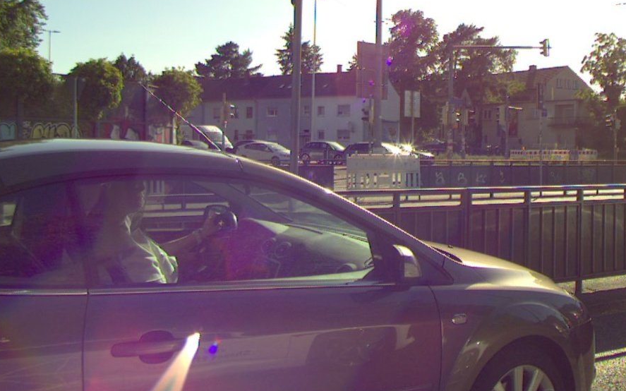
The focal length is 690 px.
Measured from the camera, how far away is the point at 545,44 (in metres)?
36.3

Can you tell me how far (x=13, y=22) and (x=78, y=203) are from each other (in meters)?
48.9

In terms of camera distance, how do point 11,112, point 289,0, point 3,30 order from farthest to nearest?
point 3,30, point 11,112, point 289,0

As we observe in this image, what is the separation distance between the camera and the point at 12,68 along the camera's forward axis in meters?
22.0

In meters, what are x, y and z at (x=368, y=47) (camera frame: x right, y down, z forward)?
(2.81, -7.21, 34.50)

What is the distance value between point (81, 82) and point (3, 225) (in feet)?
73.7

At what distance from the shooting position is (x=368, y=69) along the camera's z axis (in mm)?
34737

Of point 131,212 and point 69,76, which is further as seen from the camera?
point 69,76

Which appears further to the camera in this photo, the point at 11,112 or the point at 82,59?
the point at 82,59

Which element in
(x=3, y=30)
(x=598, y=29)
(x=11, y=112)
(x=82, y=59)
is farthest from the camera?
(x=598, y=29)

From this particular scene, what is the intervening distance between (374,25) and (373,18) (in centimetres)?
32

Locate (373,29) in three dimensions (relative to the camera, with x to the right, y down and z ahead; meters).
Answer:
(3.05, -8.00, 34.25)

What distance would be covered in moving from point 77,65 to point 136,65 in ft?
45.1

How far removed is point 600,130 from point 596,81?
5.68 metres

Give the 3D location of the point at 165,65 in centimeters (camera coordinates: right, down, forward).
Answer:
(-650, -550, 3045)

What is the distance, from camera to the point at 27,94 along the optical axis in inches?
888

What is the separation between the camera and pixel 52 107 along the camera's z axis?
23619mm

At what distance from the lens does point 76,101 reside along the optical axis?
24.4m

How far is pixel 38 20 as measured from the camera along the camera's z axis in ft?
166

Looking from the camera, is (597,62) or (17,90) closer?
(17,90)

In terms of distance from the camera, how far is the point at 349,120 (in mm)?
78043

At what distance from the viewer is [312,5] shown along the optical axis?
52.8 metres

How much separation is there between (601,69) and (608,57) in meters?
1.42
